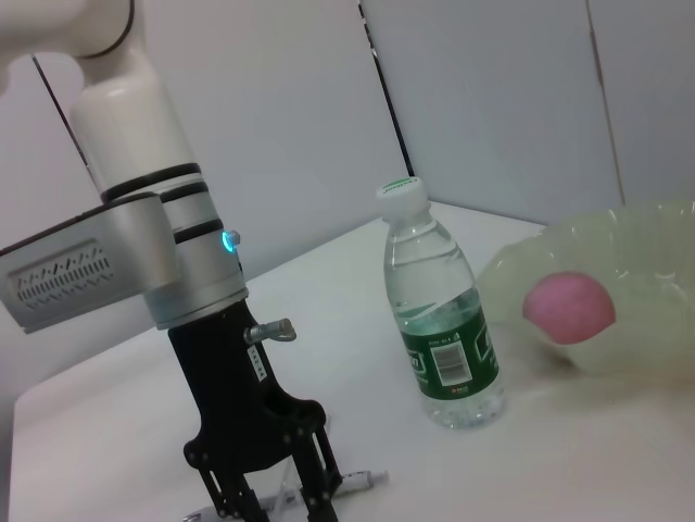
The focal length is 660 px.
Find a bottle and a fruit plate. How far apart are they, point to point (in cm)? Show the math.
Bottle: pixel (430, 283), depth ≈ 42.6 cm
Fruit plate: pixel (635, 249), depth ≈ 56.9 cm
Offset across the image ≈ 19.4 cm
Depth offset = 56.9 - 42.6 = 14.3 cm
Distance = sqrt(offset across the image^2 + depth offset^2) = sqrt(19.4^2 + 14.3^2) = 24.1 cm
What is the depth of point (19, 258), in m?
0.344
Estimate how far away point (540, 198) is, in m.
0.739
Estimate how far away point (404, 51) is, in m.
0.844
